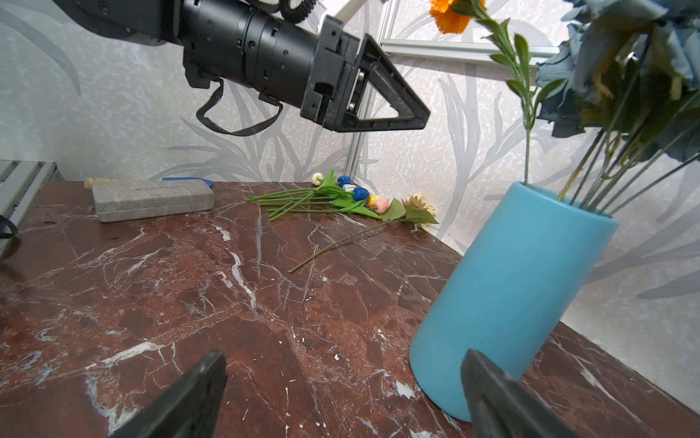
Prompt: Would the tall blue vase survive a crop that discards everything to the left of the gripper?
Response: yes

Prompt: Left or right: which direction should I push the tall blue vase to widen its gap from the photo's centre line?
Response: right

